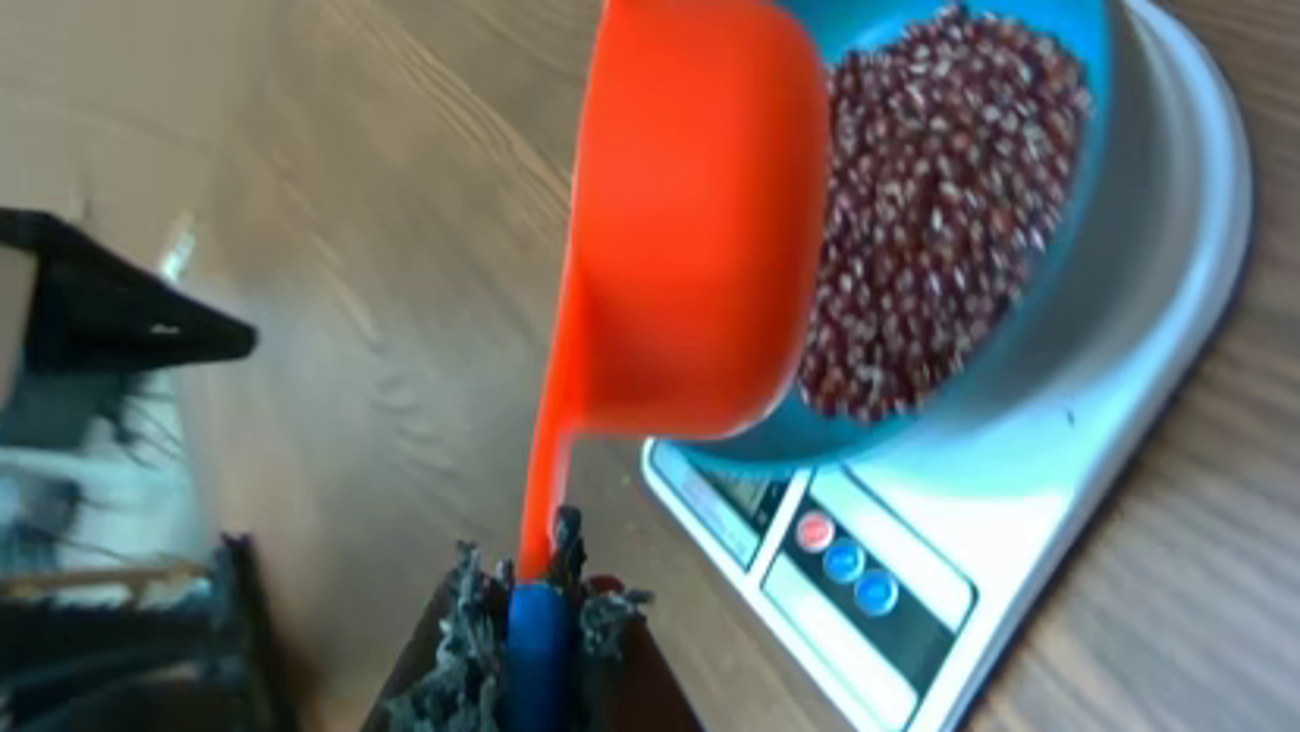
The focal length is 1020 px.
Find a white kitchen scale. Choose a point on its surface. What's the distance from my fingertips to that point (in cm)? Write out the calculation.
Where the fingertips would meet: at (561, 626), depth ≈ 9.5 cm
White kitchen scale: at (890, 554), depth ≈ 30.0 cm
Ahead = object depth − fingertip depth = 30.0 − 9.5 = 20.5 cm
Right of the fingertips ≈ 9.7 cm
Down from the fingertips ≈ 5.4 cm
Total distance = √(ahead² + right² + down²) = √(20.5² + 9.7² + 5.4²) = 23.3 cm
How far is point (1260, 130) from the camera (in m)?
0.266
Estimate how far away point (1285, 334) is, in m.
0.250
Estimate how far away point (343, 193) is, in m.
0.762
